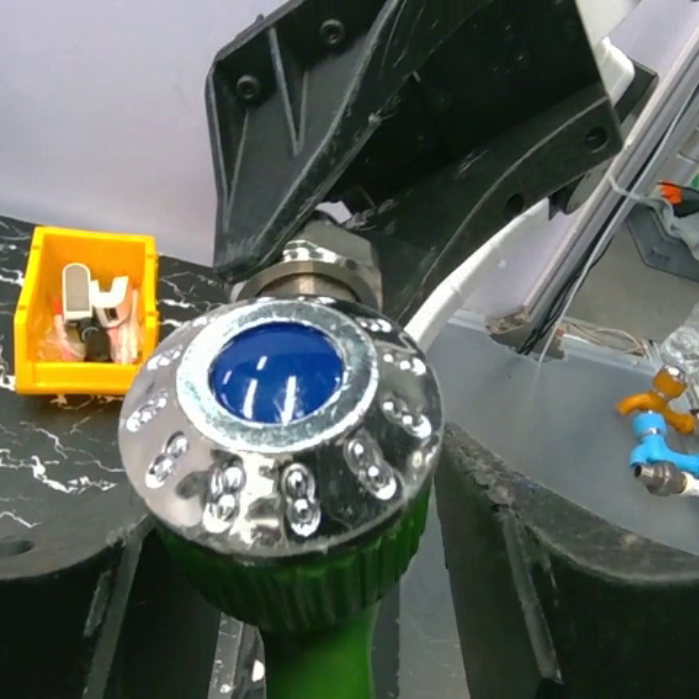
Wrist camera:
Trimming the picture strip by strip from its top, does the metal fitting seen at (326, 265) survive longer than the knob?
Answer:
No
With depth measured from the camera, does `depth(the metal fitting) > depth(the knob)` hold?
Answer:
Yes
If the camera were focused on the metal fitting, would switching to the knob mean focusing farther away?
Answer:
No
